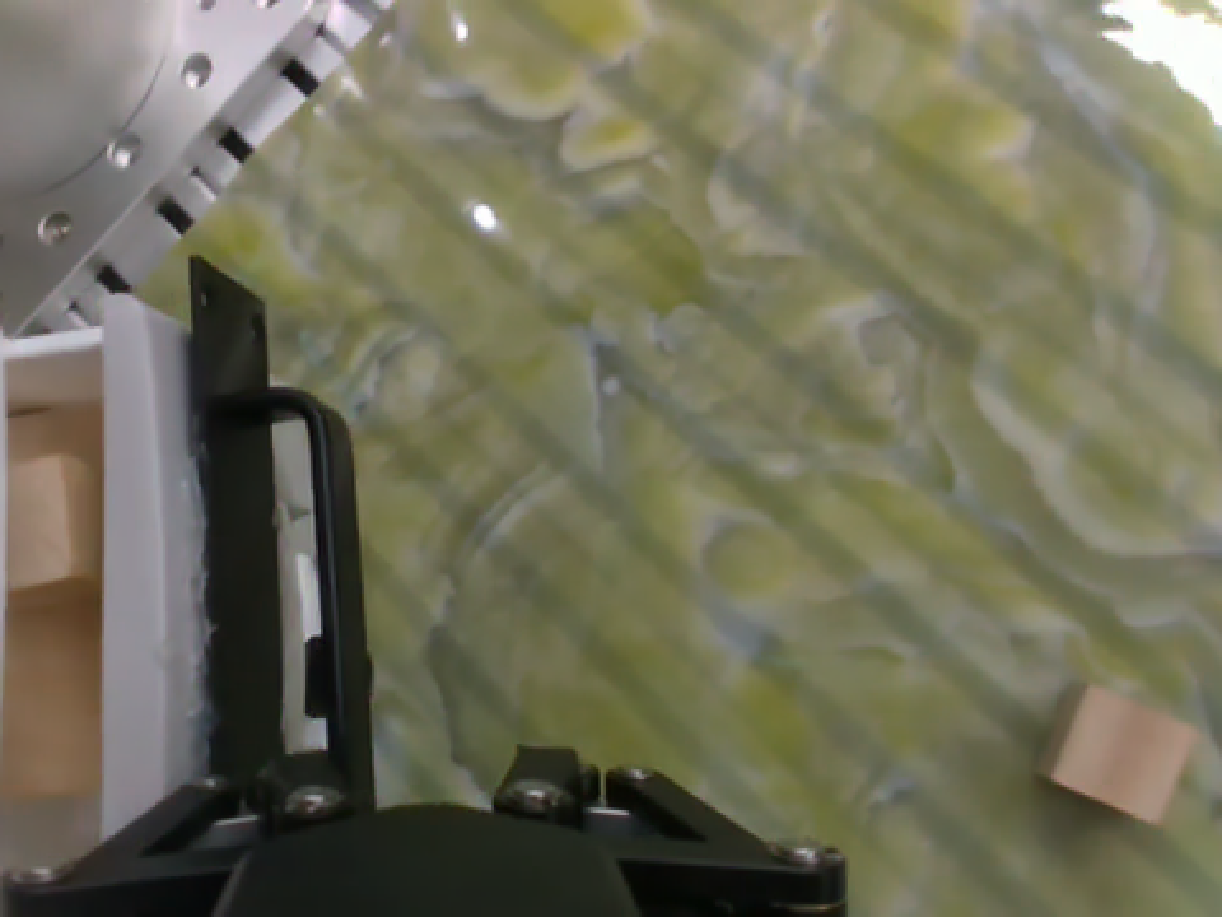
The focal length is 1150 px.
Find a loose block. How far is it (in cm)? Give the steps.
Location: (1121, 750)
Opposite edges: (1095, 799), (1135, 702)
Apparent size = √((1135 − 1095)² + (799 − 702)²) = 105 px
Actual size ≈ 3.0 cm
Depth = focal length × actual size ÷ apparent size = 1150 × 3.0 ÷ 105 = 32.9 cm
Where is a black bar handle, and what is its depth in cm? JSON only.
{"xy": [342, 574], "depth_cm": 27.3}
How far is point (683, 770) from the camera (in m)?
0.393
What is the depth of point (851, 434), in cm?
39.7
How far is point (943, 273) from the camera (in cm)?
39.8
